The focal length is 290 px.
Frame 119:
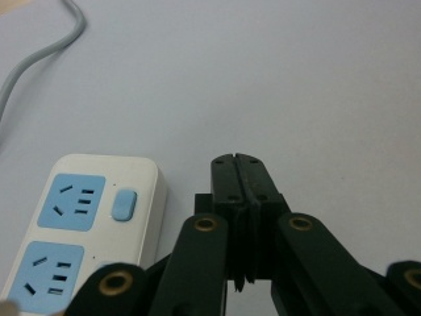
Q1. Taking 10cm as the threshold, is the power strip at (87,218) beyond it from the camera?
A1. yep

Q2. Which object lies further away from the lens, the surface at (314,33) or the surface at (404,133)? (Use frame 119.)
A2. surface at (314,33)

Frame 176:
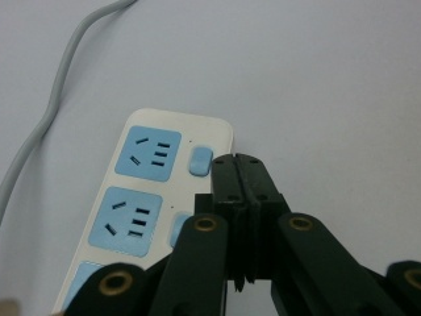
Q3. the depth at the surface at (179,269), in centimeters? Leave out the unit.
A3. 5.8

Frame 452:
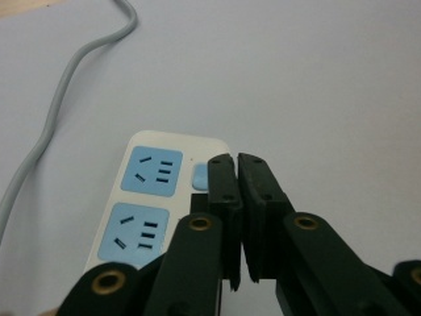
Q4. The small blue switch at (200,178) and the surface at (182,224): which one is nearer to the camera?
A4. surface at (182,224)

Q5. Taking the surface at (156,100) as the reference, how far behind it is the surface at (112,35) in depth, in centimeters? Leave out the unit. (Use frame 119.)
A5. 4.3

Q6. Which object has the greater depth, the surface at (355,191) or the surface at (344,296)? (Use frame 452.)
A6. surface at (355,191)

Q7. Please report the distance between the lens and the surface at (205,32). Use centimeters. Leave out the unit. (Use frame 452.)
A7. 31.1

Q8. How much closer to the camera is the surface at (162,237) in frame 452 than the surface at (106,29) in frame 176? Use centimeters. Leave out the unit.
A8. 10.5

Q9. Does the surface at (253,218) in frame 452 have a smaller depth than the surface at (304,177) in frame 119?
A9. yep

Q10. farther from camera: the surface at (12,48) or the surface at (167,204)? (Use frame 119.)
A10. surface at (12,48)

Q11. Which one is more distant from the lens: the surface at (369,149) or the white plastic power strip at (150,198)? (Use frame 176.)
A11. surface at (369,149)

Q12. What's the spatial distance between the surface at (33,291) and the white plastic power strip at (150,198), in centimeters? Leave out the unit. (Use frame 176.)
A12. 9.6

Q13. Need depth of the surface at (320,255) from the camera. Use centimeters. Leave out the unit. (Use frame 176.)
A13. 6.0

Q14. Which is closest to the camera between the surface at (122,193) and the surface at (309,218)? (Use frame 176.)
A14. surface at (309,218)

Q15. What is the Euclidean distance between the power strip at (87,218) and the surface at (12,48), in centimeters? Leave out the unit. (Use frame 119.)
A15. 23.2

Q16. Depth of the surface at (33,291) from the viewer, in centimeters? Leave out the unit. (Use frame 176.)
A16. 17.5

